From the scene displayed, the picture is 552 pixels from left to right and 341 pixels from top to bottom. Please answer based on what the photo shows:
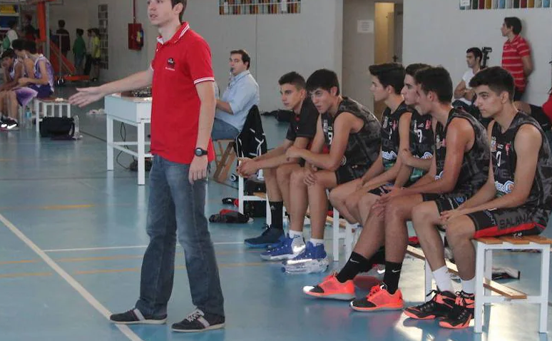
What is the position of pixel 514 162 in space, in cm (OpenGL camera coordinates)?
(132, 4, -568)

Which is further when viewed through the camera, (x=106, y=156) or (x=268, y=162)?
(x=106, y=156)

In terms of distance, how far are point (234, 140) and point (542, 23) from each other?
496 cm

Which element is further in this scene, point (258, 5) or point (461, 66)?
point (258, 5)

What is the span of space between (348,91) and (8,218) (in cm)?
1050

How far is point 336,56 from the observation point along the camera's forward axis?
18355 millimetres

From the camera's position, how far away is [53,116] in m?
15.8

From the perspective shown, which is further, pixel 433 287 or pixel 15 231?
pixel 15 231

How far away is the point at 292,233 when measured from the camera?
7380 mm

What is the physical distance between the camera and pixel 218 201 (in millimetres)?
10045

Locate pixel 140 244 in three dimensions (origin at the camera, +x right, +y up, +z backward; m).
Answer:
(-1.03, -0.56, -7.99)

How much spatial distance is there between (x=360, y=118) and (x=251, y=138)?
2532mm

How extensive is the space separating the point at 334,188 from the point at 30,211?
11.8 feet

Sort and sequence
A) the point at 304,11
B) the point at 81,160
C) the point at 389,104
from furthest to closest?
the point at 304,11, the point at 81,160, the point at 389,104

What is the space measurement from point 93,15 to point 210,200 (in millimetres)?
22803

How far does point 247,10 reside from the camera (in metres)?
21.9

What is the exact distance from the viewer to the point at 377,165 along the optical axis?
22.5 feet

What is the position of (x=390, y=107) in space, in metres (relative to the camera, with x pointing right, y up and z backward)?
(0.75, 0.42, -6.79)

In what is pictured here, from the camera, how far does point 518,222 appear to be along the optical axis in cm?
563

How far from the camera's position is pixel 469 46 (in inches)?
564

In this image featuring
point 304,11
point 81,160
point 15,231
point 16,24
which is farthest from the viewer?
point 16,24

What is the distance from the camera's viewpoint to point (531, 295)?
581cm

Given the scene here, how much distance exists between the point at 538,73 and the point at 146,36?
50.2 ft
